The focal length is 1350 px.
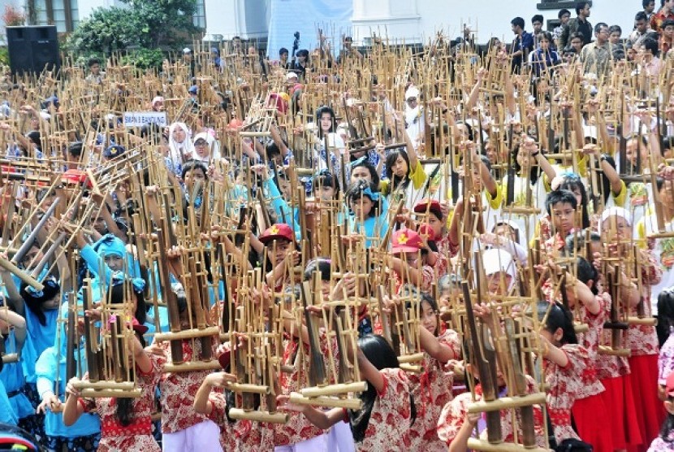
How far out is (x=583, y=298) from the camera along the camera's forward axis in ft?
16.7

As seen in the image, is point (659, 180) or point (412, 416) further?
point (659, 180)

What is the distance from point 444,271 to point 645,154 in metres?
1.76

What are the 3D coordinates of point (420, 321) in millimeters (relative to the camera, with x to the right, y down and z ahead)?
(296, 339, 4781)

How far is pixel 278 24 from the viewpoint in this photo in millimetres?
18516

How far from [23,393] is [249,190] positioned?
4.82 feet

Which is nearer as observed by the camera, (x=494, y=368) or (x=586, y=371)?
(x=494, y=368)

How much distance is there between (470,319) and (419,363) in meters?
0.89

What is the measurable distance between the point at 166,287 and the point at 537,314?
1.35 meters

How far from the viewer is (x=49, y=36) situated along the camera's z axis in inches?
604

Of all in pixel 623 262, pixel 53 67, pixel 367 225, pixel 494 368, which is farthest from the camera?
pixel 53 67

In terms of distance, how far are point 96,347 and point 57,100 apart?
8.52 metres

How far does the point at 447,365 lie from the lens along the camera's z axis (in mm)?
4445

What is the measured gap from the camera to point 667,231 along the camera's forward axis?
600cm

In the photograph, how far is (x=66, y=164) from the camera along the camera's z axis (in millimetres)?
8344

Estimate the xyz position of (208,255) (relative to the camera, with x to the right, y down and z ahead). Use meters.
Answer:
(-0.55, 0.13, 5.74)

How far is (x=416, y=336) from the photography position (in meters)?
4.68

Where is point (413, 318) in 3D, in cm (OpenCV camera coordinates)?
(27, 32, 469)

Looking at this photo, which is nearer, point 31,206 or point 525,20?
point 31,206

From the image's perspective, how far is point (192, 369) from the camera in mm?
4781

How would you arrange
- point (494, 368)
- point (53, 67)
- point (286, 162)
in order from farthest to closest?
point (53, 67)
point (286, 162)
point (494, 368)

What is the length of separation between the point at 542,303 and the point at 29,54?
11509 mm

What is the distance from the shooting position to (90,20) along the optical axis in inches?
789
